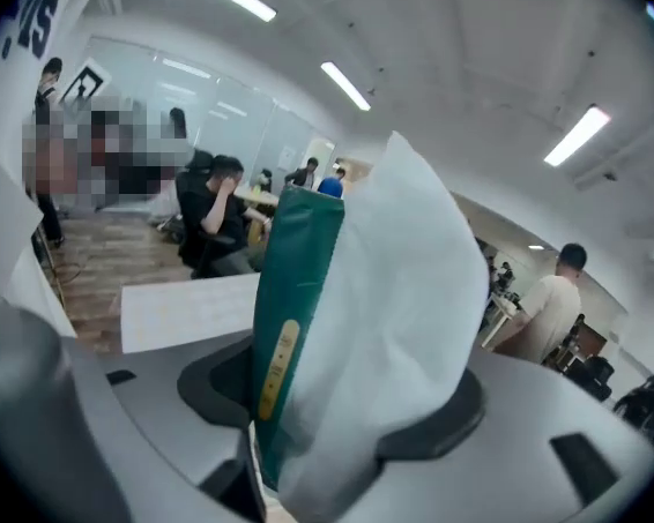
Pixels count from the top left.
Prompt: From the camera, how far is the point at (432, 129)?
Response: Approx. 2.73 m

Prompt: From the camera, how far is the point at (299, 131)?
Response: Approx. 3.10 m

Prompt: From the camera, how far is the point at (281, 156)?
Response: Approx. 3.19 m

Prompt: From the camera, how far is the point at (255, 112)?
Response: Approx. 2.36 m

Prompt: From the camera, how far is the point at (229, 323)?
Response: Approx. 0.49 m

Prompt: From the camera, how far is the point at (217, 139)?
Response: Approx. 2.26 m

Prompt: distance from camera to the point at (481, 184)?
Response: Approx. 2.41 m

